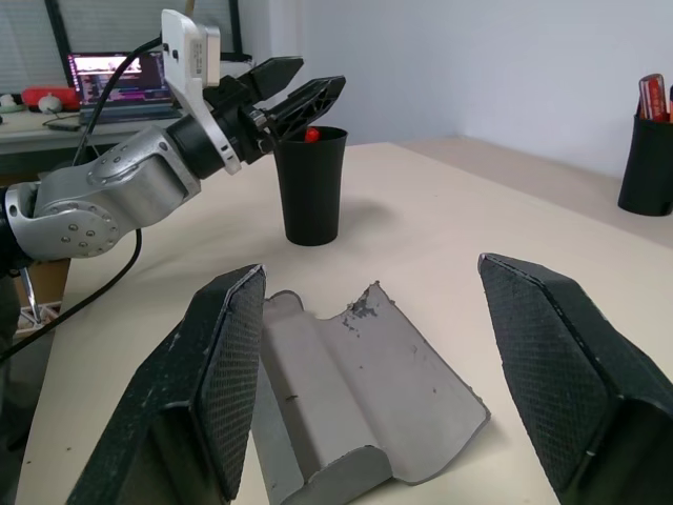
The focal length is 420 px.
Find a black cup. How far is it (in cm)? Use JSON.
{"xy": [307, 209], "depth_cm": 42.6}
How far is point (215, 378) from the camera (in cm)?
6.5
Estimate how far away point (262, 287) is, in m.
0.100
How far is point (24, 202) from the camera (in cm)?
29.0
